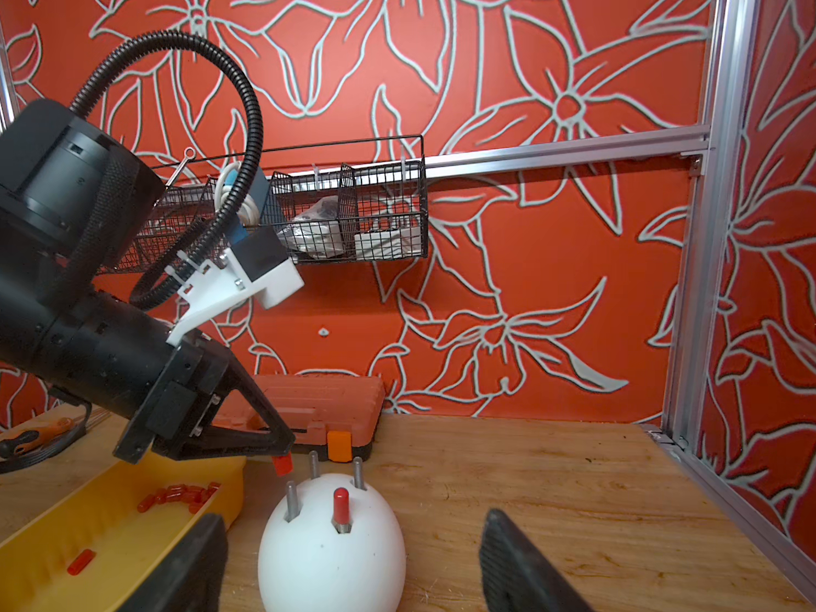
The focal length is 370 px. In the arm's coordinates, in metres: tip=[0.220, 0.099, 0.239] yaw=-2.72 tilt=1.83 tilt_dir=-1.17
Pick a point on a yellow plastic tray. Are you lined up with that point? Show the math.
Yellow plastic tray: at (22, 608)
Going straight down, the gripper lands: below the picture
Gap right in the picture ≈ -0.322 m
Gap up in the picture ≈ 0.201 m
Picture right, in the arm's axes = (cos(yaw), sin(yaw)) = (cos(-2.72), sin(-2.72)) = (-0.912, -0.409)
Picture up, in the arm's axes = (-sin(yaw), cos(yaw)) = (0.409, -0.912)
Move = gap right × picture right + gap up × picture up = -0.322 × (-0.912, -0.409) + 0.201 × (0.409, -0.912) = (0.376, -0.052) m
Goal = tip + move = (0.220, 0.099) + (0.376, -0.052) = (0.596, 0.047) m
Distance to move = √(0.376² + (-0.052)²) = 0.380 m
Lined up (within 0.02 m)? 0.380 ≥ 0.02, so no
